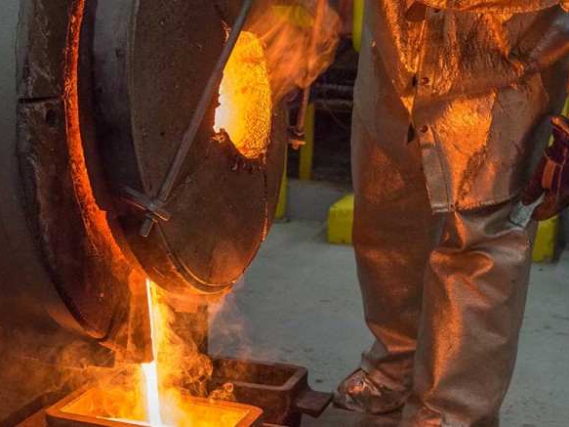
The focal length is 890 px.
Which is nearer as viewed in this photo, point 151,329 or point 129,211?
point 129,211

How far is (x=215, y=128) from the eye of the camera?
1.69 meters

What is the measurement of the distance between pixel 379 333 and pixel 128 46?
1151 millimetres

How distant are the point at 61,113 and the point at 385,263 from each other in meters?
1.03

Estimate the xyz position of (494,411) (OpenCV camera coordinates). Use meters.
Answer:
(0.44, 0.42, 1.86)

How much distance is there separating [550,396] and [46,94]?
1755 mm

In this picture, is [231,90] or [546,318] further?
[546,318]

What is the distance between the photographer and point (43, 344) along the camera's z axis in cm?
166

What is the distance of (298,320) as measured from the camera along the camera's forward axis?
3105 mm

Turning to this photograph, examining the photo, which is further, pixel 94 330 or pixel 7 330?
pixel 7 330

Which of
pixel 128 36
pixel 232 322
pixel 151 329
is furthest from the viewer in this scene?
pixel 232 322

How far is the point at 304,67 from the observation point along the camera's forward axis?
2007mm

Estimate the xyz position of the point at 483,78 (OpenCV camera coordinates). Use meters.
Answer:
(0.39, -0.27, 1.75)

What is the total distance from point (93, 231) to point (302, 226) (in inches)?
121

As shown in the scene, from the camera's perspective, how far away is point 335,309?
127 inches

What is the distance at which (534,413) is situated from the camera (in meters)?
2.38

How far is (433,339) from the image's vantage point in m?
1.83

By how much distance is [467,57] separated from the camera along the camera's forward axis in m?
1.75

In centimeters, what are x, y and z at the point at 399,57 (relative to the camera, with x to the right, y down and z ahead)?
(24, -32, 182)

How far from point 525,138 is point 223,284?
0.67m

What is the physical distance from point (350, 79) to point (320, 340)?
6.91ft

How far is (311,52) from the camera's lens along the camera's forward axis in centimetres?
208

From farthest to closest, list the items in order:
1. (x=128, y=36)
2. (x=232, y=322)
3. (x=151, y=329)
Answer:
(x=232, y=322)
(x=151, y=329)
(x=128, y=36)
